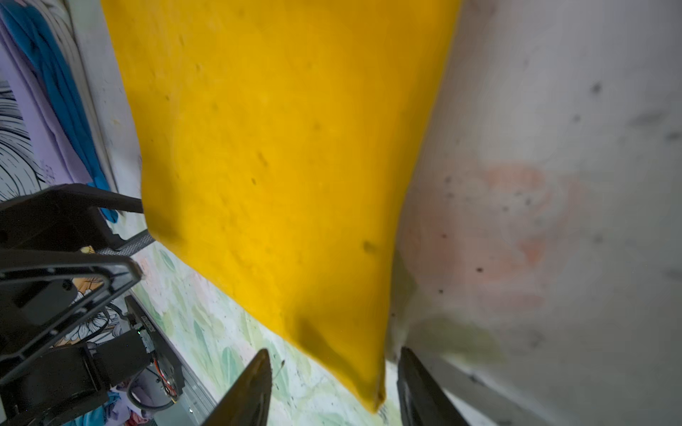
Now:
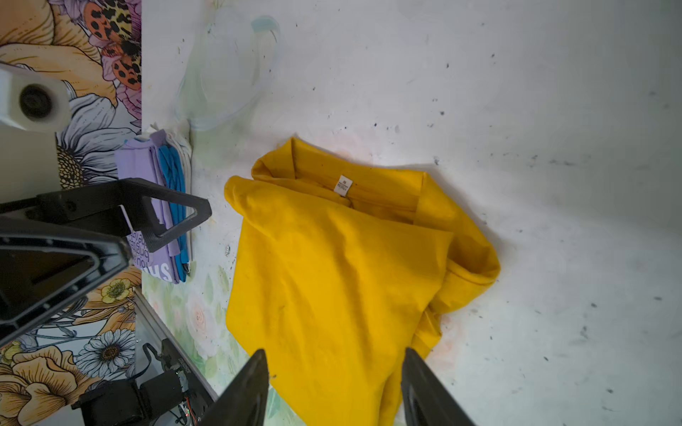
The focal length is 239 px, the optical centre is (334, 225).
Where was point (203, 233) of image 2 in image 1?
[114, 149]
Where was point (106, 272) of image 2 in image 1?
moved
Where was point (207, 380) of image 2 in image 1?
[170, 338]
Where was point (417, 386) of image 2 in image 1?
on the gripper
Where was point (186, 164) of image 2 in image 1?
[66, 40]
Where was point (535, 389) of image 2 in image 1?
out of view
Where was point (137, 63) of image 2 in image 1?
out of view
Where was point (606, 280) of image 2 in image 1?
out of view
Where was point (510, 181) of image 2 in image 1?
out of view
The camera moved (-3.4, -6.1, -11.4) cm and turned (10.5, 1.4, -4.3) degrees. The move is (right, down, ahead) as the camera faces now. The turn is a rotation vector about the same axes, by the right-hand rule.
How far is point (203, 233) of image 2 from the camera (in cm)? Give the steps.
Same point in image 1: (114, 149)
Lens distortion: small
Without the rotation = (114, 149) rotated by (-10.5, -1.4, 4.3) degrees = (118, 178)
Shift in x = 118 - 203 = -85 px
Pixels from centre = 118 - 334 = -216 px
Depth = (focal length * move right - pixels from centre * move ahead) / shift = (239 * (-3.4) - (-216) * (-11.4)) / (-85) = (-812.6 - 2462.4) / (-85) = -3275 / (-85) = 38.5 cm
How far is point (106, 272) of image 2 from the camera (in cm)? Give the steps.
Same point in image 1: it moved, so can't triangulate
Depth by eye ≈ 13.0 cm
